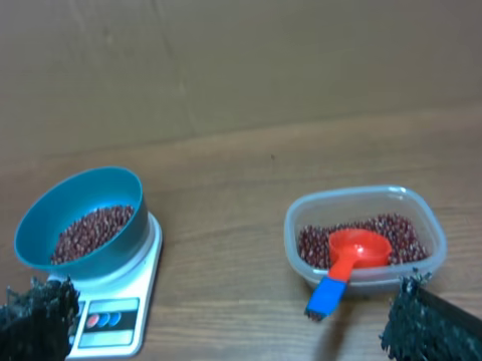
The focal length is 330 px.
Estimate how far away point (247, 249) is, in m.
0.447
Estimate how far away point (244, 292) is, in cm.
40.1
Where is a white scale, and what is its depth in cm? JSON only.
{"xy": [114, 296], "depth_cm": 40.5}
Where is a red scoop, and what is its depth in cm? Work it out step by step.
Pixel: (357, 247)
Opposite edges: (329, 255), (389, 255)
Apparent size = 389 - 329 = 60 px
Actual size ~ 5.9 cm
Distance from the camera = focal length * actual size / apparent size = 330 * 5.9 / 60 = 32.5 cm
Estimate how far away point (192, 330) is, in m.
0.378
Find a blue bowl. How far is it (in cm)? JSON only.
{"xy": [103, 187], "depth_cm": 48.5}
